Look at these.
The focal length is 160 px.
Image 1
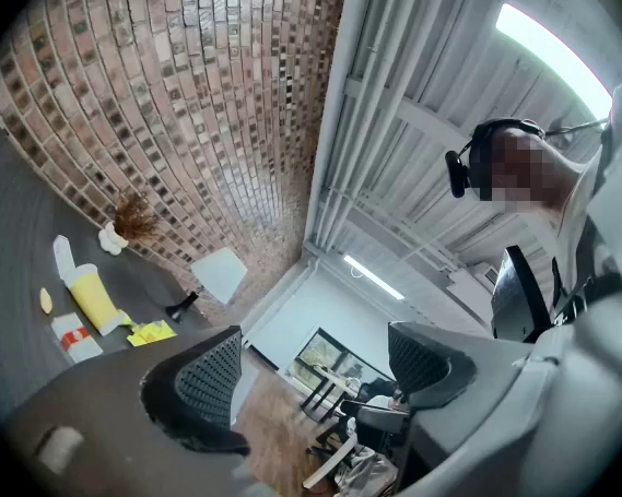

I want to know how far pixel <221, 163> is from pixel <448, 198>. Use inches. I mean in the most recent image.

86.1 inches.

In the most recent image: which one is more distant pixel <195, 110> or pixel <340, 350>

Pixel <340, 350>.

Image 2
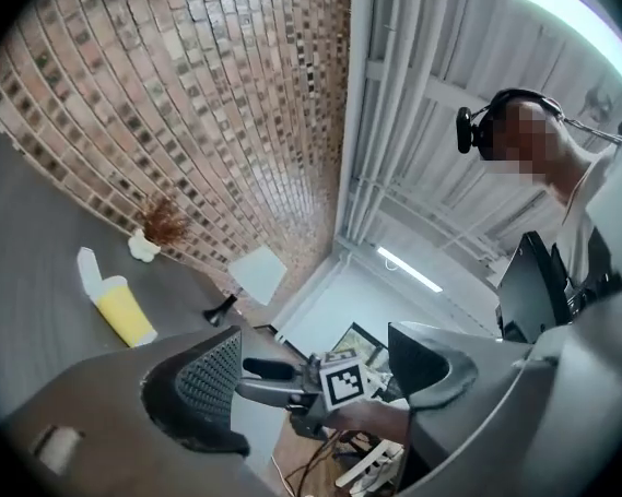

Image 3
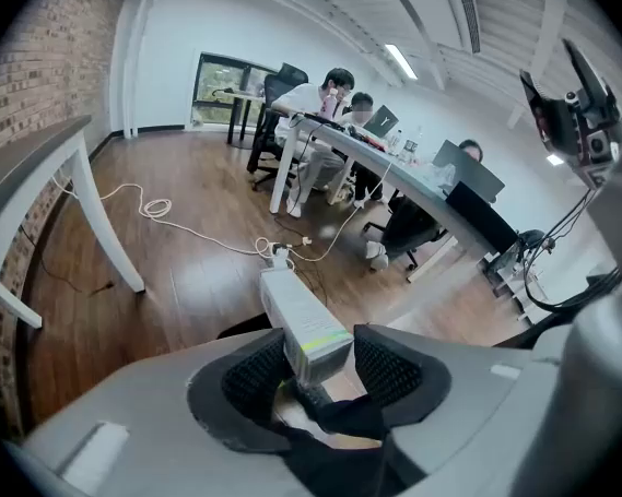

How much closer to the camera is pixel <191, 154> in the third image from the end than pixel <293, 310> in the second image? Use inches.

115.8 inches.

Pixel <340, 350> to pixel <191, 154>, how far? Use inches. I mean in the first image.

158.3 inches.

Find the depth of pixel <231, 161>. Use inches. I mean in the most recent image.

69.0 inches.

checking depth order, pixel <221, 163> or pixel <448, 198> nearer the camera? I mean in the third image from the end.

Pixel <221, 163>.

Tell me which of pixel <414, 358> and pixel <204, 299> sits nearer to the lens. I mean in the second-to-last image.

Pixel <414, 358>.

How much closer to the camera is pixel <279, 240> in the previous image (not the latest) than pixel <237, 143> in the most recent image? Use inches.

20.9 inches.

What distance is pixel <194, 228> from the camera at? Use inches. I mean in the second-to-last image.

31.7 inches.

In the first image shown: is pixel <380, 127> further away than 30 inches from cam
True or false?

True.

